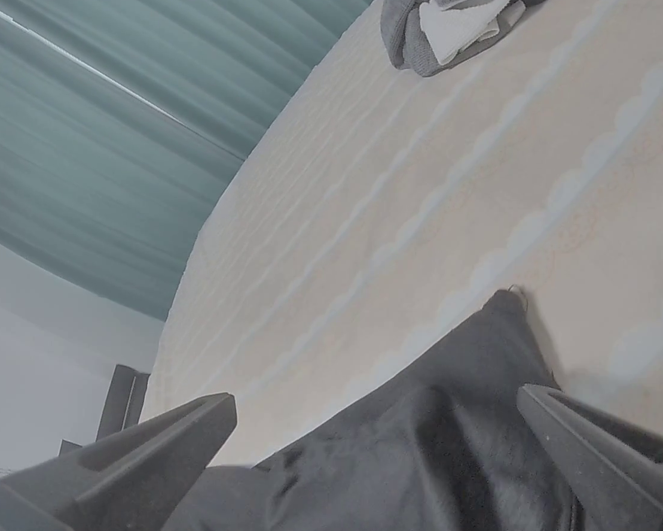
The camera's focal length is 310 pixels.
| the surface at [479, 498] depth (from camera) | 10.5 cm |
| the surface at [219, 40] depth (from camera) | 123.5 cm |
| the surface at [292, 443] depth (from camera) | 22.3 cm |
| the surface at [344, 145] depth (from camera) | 39.0 cm |
| the surface at [231, 0] depth (from camera) | 111.7 cm |
